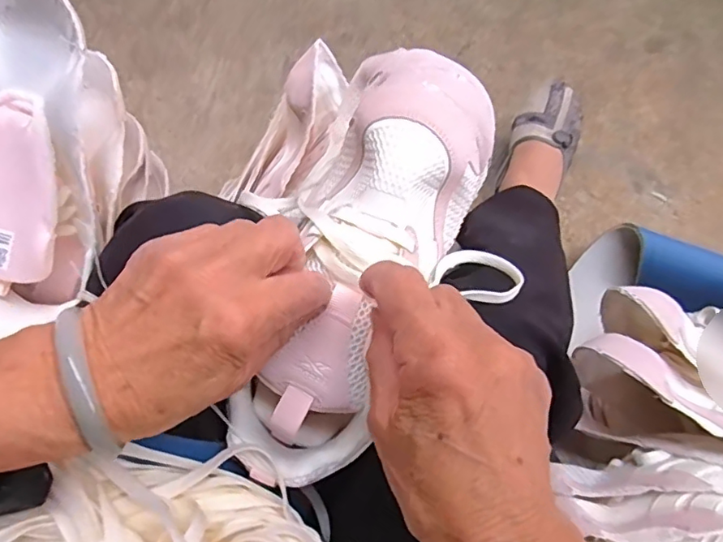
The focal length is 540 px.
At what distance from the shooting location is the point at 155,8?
0.830 m

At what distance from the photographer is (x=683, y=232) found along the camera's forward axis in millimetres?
735

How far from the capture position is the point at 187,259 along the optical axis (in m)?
0.227

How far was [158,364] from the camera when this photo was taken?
0.219m

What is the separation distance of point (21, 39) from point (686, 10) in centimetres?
87.8

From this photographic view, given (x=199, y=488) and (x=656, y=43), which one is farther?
(x=656, y=43)

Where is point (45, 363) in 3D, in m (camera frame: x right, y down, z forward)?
(-0.126, 0.037, 0.217)

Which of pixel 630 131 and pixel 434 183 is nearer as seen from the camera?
pixel 434 183

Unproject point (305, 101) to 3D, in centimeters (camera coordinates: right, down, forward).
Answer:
(-4.3, -12.9, 41.2)

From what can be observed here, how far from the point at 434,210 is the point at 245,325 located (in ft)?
0.468

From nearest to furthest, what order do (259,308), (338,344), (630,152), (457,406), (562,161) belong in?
(457,406) → (259,308) → (338,344) → (562,161) → (630,152)

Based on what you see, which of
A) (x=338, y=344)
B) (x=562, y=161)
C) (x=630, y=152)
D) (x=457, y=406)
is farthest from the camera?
(x=630, y=152)

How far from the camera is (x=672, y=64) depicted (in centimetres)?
78.6

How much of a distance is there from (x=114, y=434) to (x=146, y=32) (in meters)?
0.769

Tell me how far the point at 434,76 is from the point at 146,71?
64.8 cm

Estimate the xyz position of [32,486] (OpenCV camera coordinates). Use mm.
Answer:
(-163, 107, 269)

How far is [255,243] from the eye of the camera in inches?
9.16

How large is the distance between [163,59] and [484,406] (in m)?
0.799

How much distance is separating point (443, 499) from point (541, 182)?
539 millimetres

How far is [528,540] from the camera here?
0.639 ft

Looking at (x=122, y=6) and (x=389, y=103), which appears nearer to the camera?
(x=389, y=103)

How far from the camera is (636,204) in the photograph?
749 millimetres

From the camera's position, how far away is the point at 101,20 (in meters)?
0.831
